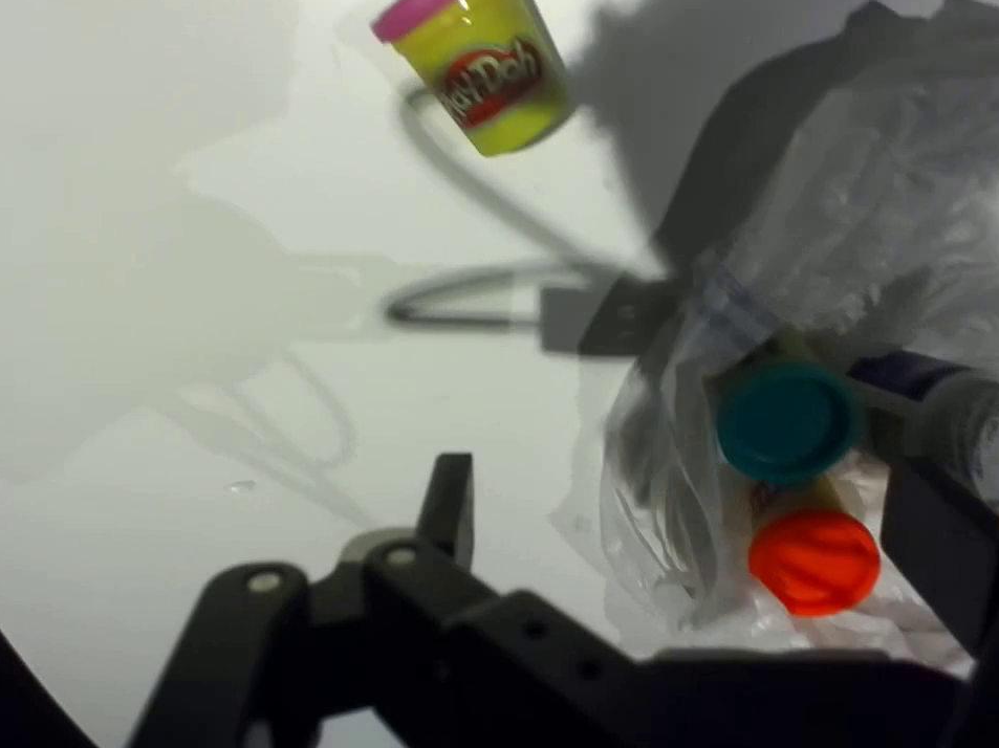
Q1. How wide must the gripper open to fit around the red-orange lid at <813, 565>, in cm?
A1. The red-orange lid at <813, 565> is roughly 5.2 cm across.

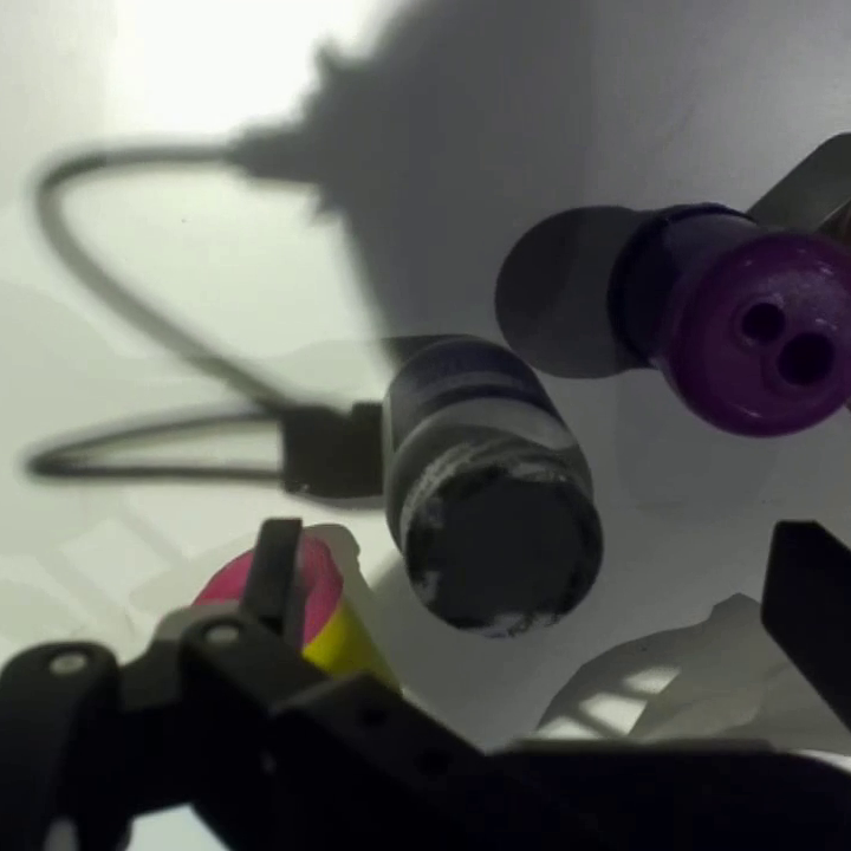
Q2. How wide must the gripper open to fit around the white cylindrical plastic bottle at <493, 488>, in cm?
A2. The white cylindrical plastic bottle at <493, 488> is roughly 4.4 cm across.

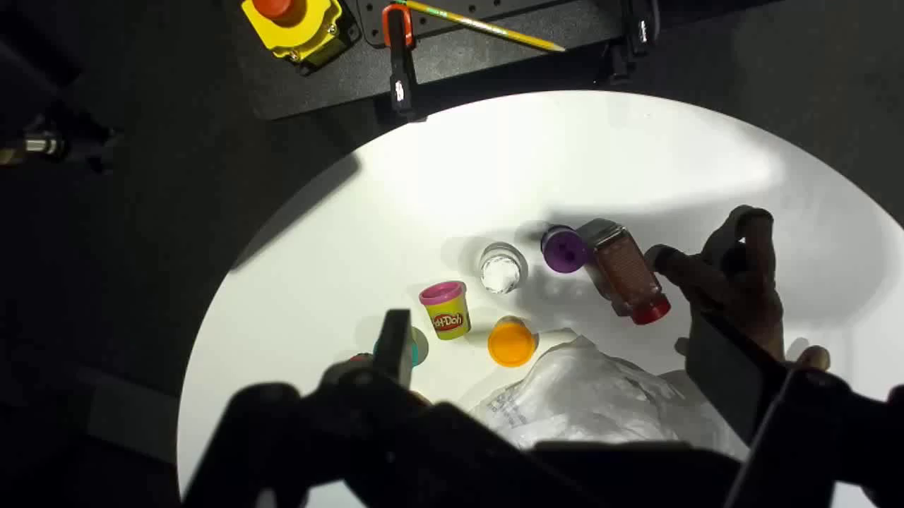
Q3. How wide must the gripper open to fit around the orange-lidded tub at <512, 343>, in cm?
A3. The orange-lidded tub at <512, 343> is roughly 5.2 cm across.

